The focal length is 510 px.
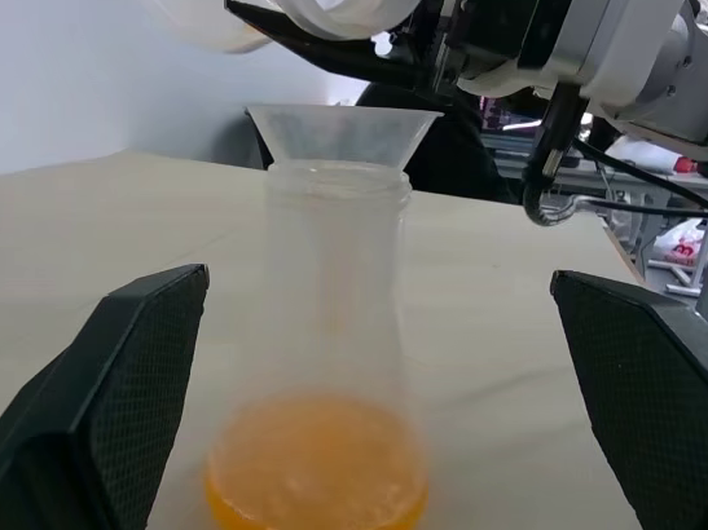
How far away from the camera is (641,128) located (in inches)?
9.30

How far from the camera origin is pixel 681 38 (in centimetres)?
20.8

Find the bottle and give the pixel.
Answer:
[321,459]

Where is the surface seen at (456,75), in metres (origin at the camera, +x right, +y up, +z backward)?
(0.036, 0.067, -0.178)

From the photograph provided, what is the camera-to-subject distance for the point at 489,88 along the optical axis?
191 millimetres

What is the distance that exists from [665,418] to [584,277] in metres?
0.034

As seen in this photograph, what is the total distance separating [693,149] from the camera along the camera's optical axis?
0.786 ft

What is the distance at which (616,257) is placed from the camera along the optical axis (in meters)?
0.566

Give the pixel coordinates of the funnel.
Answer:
(343, 135)

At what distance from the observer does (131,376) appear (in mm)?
66

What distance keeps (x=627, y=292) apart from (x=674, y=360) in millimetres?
17

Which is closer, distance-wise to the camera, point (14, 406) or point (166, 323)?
point (14, 406)

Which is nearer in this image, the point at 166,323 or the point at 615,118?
the point at 166,323

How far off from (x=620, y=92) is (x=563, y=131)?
0.019 meters

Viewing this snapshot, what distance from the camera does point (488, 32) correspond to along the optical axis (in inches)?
6.63

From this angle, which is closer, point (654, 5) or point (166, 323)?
point (166, 323)

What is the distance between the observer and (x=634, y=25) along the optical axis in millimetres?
133

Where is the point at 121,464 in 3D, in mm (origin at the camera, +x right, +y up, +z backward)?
(-29, -25, -64)
